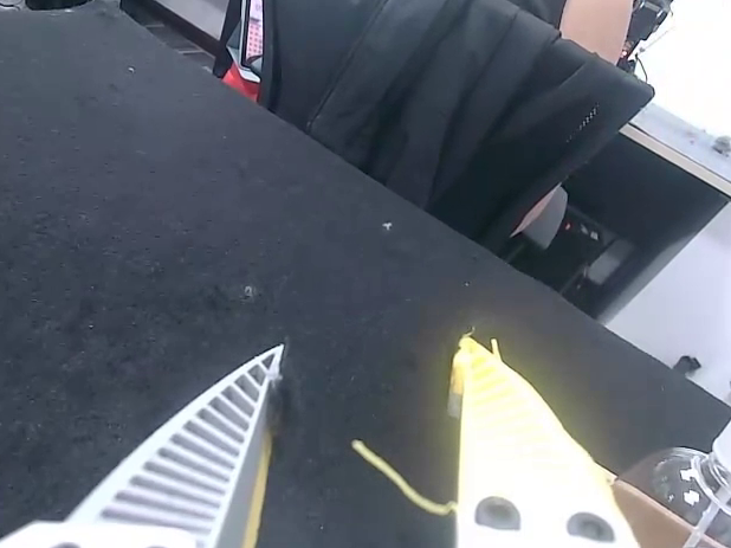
### Tell me how far into the scene the surface at [72, 50] sits, measured from the camera.
42.3 cm

### Please tell me the depth of the surface at [601, 179] as seen from the camera.
171.7 cm

### As seen in the photo, which lies farther from the camera: the surface at [638, 413] or the surface at [116, 210]?
The surface at [638, 413]

### how far apart the surface at [638, 413] and the surface at [601, 179]
150.4 cm

### What's the distance to the surface at [56, 94] from the camera position?
36.6 cm

### Please report the distance between the lens and the surface at [419, 414].
28.7 cm

### How far from the camera would you say the surface at [402, 30] is?
51.9 cm

